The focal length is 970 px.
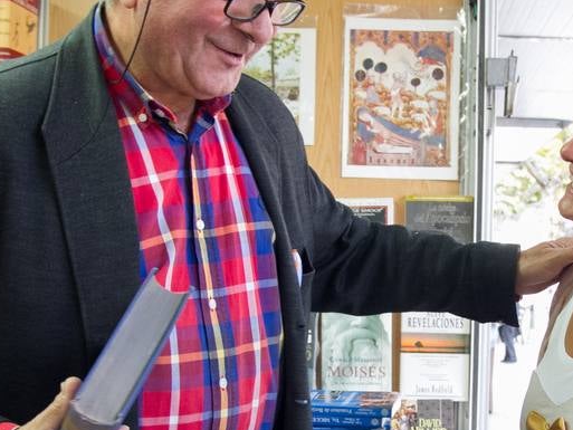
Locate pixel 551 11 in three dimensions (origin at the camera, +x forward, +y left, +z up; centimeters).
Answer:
(462, -127, 98)

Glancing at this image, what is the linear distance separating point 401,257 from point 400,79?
1.03 metres

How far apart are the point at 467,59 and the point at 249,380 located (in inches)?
65.3

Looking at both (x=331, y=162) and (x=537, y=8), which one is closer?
(x=331, y=162)

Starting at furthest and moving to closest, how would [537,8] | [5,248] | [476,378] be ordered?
[537,8], [476,378], [5,248]

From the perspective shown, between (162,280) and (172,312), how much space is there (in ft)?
2.08

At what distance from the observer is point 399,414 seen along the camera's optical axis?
2818 mm

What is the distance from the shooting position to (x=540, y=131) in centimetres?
1044

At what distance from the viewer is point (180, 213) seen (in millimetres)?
1665

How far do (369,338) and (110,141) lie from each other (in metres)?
1.54

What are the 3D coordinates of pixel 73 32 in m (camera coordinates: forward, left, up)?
(1.77, 0.36, 0.31)

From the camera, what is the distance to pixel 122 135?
1.68m

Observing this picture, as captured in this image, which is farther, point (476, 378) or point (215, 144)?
point (476, 378)

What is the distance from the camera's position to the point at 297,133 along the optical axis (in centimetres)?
207

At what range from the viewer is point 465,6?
2.99m

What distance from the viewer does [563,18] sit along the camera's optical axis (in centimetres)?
476

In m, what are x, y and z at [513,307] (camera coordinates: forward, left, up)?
(2.01, -0.48, -0.20)

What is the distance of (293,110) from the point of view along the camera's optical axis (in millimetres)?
3033

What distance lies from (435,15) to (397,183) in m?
0.53

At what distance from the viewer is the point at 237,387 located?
1.62m

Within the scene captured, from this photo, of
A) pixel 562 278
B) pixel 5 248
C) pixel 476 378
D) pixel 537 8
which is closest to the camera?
pixel 5 248

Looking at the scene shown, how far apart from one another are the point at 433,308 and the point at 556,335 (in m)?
0.30

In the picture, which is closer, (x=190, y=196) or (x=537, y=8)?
(x=190, y=196)
